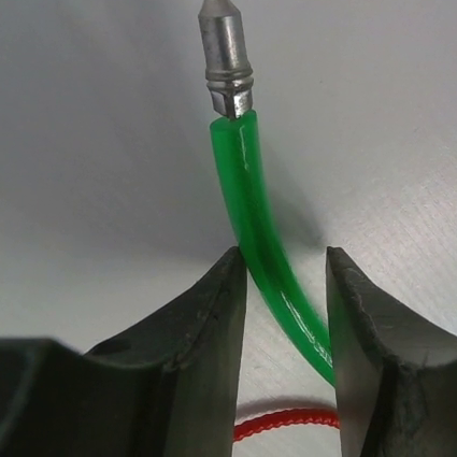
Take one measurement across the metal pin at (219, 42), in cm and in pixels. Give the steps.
True size: about 1.0 cm
Endpoints: (203, 45), (243, 39)
Apparent size = sqrt((243 - 203)^2 + (45 - 39)^2) = 40 px
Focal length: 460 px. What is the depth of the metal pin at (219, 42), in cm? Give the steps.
Depth = focal length * true size / apparent size = 460 * 1.0 / 40 = 11.5 cm
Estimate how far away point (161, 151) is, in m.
0.133
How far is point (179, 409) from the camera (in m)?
0.061
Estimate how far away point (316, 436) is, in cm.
18.0
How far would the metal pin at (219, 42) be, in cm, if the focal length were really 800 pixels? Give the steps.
Depth = focal length * true size / apparent size = 800 * 1.0 / 40 = 20.0 cm
